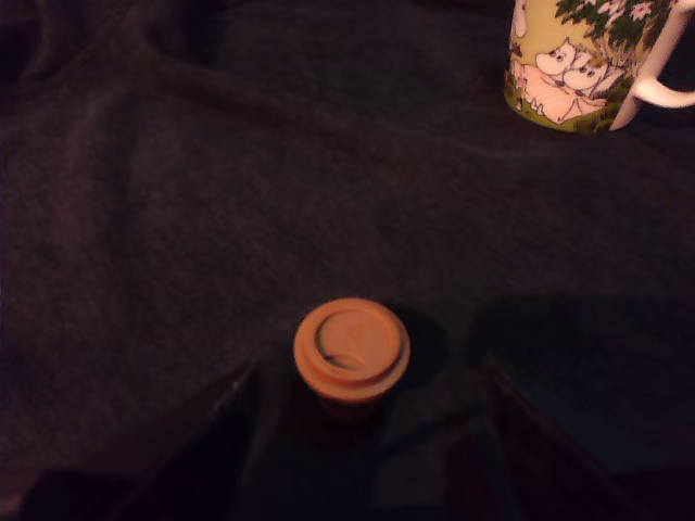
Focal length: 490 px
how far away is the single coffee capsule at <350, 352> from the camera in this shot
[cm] 12.0 centimetres.
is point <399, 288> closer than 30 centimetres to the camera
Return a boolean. True
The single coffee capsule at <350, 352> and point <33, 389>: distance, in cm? 10.8 centimetres.
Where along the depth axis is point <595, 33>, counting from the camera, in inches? 8.5 inches.
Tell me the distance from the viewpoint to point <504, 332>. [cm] 17.0 centimetres.
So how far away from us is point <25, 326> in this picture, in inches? 6.8 inches.
